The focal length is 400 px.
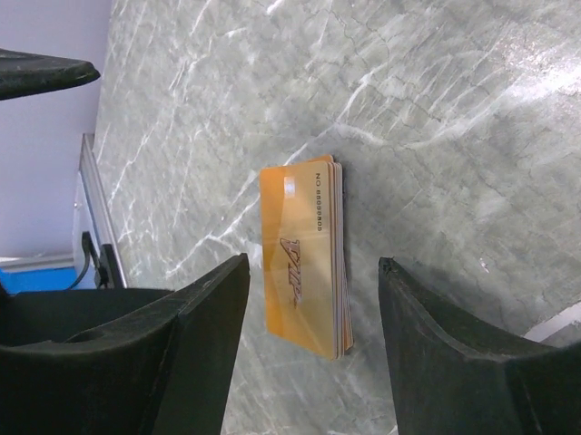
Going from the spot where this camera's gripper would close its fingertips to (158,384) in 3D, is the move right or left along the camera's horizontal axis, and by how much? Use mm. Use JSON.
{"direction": "left", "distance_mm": 33}

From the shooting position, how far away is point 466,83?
0.391 feet

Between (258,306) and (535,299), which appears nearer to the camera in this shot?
(535,299)

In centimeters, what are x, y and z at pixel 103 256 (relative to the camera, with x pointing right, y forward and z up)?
(-23.7, 52.5, -5.0)

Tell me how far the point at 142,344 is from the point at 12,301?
0.490ft

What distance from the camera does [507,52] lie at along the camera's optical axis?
4.25 inches

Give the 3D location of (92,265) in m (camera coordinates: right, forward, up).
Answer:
(-0.273, 0.571, -0.066)

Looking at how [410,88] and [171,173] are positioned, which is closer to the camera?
[410,88]

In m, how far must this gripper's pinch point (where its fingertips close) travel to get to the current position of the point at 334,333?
0.039

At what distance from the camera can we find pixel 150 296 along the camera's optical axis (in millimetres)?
169

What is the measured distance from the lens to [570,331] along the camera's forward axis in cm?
9.9

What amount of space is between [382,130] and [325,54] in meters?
0.049

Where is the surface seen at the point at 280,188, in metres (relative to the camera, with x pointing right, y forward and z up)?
(-0.004, 0.192, 0.014)

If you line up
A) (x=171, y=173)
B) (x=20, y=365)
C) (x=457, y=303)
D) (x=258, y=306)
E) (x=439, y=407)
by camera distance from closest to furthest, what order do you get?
(x=20, y=365), (x=439, y=407), (x=457, y=303), (x=258, y=306), (x=171, y=173)

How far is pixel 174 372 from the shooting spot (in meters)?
0.082

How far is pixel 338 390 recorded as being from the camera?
18.0 centimetres

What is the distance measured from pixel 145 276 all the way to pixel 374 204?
329 millimetres

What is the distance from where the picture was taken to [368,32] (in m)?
0.151

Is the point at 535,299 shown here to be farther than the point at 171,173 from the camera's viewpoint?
No

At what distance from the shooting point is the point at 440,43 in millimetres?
126

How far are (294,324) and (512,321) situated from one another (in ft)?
0.342

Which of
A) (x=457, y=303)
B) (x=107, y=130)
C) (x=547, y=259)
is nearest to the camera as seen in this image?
(x=547, y=259)

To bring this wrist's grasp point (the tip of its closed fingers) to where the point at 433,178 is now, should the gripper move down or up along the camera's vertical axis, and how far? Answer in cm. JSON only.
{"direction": "up", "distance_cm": 3.2}

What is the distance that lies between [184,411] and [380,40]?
0.137m

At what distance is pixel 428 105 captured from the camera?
0.131 m

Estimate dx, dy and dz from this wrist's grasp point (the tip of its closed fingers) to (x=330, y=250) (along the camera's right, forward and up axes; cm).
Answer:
(0.9, 1.6, 0.4)

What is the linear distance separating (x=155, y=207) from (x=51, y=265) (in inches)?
19.57
